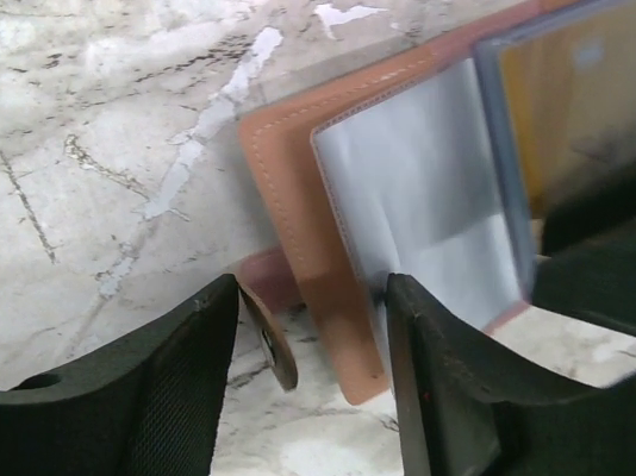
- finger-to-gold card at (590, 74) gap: 10.4 cm.
